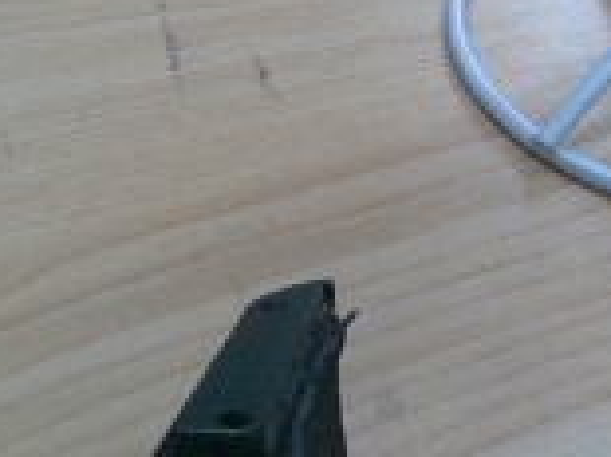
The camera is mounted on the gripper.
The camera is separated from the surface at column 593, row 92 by 194 mm.
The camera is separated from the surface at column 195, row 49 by 235 mm.
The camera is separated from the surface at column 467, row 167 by 201 mm.
